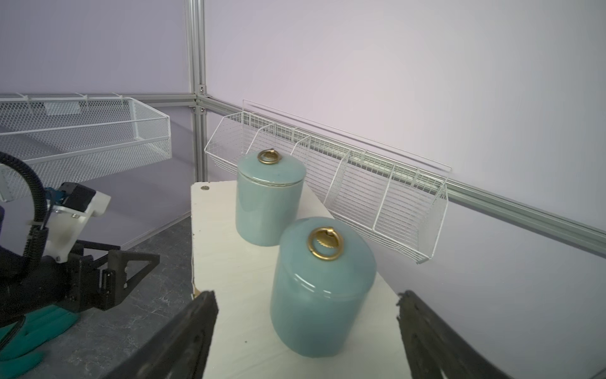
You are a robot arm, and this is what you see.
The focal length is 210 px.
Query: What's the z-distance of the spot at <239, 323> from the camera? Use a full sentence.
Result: The distance from the camera to the spot at <239, 323> is 180 mm.
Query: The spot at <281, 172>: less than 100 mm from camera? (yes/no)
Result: no
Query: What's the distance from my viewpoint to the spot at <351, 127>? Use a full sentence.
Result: The camera's distance to the spot at <351, 127> comes out to 517 mm.
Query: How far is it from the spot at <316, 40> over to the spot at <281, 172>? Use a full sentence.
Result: Measured point to point, the spot at <316, 40> and the spot at <281, 172> are 405 mm apart.
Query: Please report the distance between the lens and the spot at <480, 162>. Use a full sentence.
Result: Along the camera's viewing axis, the spot at <480, 162> is 428 mm out.
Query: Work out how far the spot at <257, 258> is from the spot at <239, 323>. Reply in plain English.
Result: Straight-line distance, the spot at <257, 258> to the spot at <239, 323>: 69 mm.
